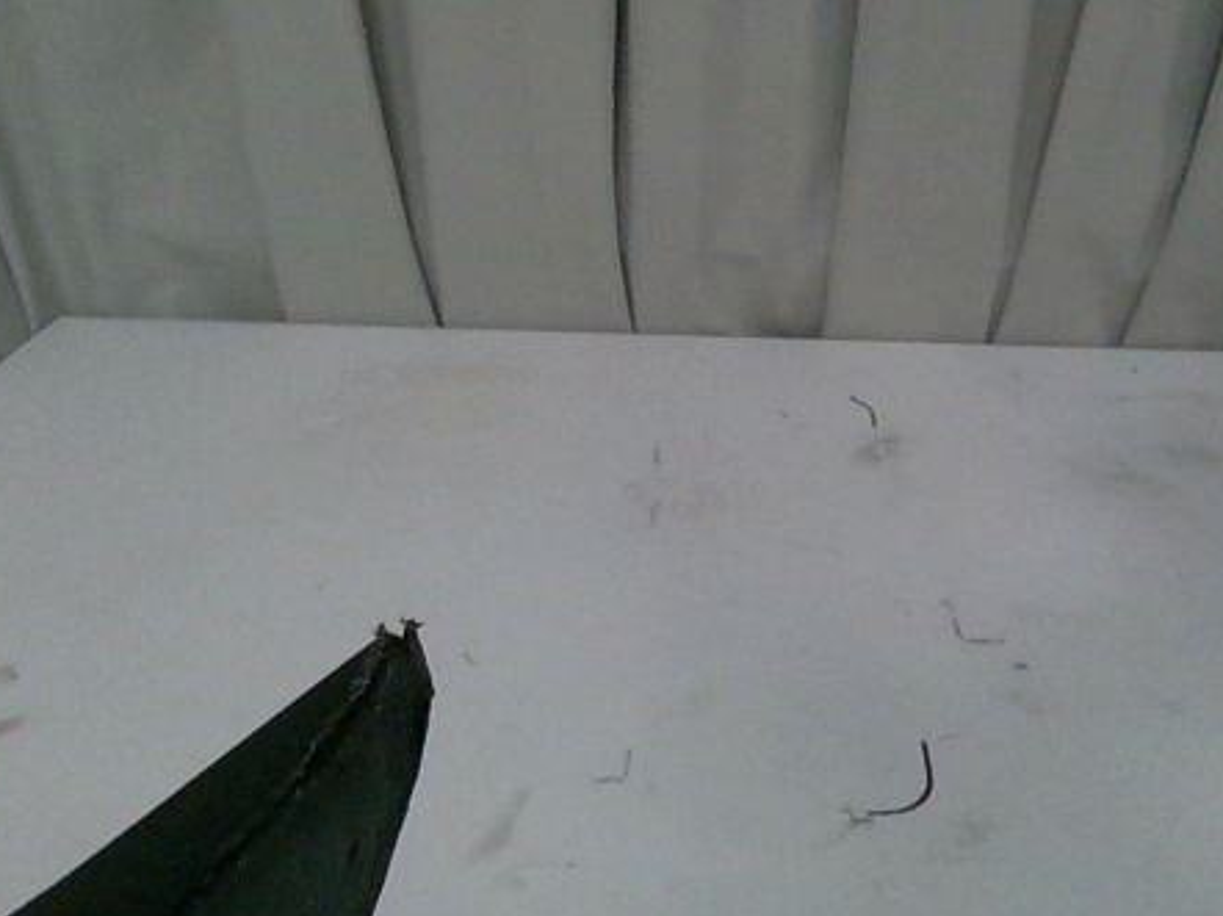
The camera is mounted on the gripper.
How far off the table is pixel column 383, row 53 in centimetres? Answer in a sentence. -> It's 17.9 cm up.
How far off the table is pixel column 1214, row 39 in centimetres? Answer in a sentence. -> Its height is 20.2 cm.
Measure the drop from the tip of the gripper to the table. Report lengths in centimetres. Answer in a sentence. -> The tips are 25.8 cm up.
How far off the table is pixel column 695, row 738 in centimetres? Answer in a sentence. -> It's 0.0 cm up.
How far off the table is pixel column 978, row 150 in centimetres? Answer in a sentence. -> It's 13.8 cm up.
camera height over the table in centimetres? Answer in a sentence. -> It's 32.9 cm up.
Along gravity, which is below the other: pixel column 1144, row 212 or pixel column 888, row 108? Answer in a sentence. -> Pixel column 1144, row 212 is lower.
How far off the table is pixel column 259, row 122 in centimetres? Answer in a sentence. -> It's 14.1 cm up.
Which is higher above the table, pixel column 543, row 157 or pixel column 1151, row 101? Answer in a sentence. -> Pixel column 1151, row 101 is higher.
